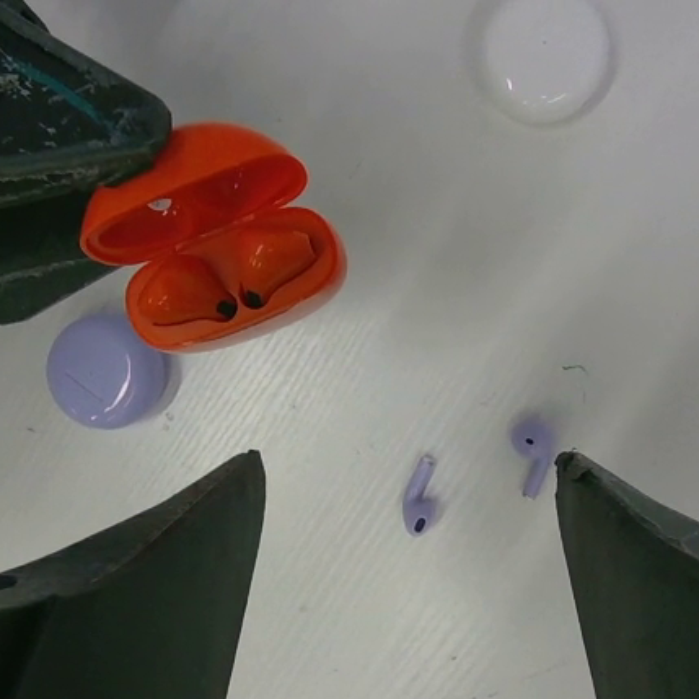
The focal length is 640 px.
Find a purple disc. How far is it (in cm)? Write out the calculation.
Position in the image: (109, 370)
Edges: (61, 334), (150, 414)
Size in pixels = √((150 − 61)² + (414 − 334)²) = 120 px
Physical size ≈ 4.9 cm
Distance from the camera = focal length × physical size ÷ size in pixels = 640 × 4.9 ÷ 120 = 26.1 cm
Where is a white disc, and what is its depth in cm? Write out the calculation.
Position in the image: (546, 57)
Edges: (478, 62), (610, 62)
Size in pixels = 610 − 478 = 132 px
Physical size ≈ 4.9 cm
Distance from the camera = focal length × physical size ÷ size in pixels = 640 × 4.9 ÷ 132 = 23.8 cm
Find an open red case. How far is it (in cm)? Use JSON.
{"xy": [212, 245], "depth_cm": 13.3}
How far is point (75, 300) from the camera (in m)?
0.279
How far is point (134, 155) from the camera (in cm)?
11.8
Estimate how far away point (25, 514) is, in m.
0.292
